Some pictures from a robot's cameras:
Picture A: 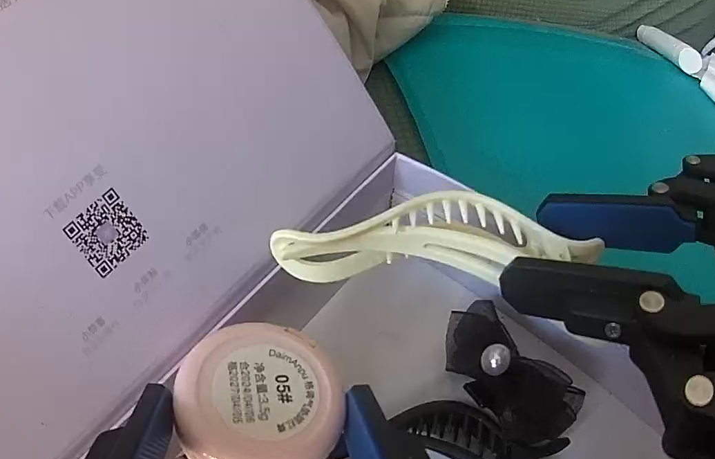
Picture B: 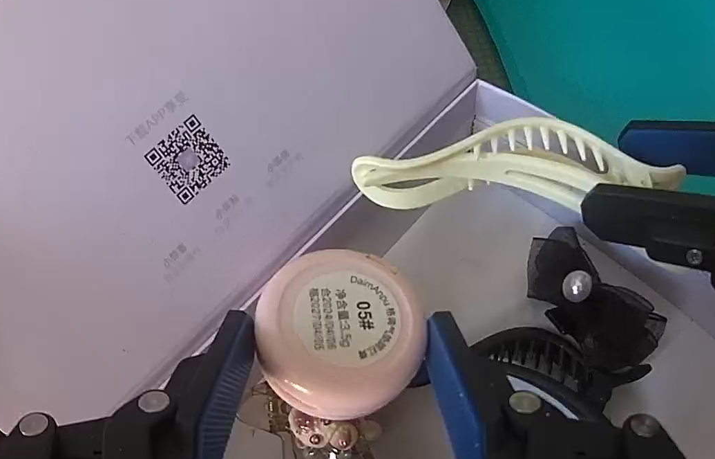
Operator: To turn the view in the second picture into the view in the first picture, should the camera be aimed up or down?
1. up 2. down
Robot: 1
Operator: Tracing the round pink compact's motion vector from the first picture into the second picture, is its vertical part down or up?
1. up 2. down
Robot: 1
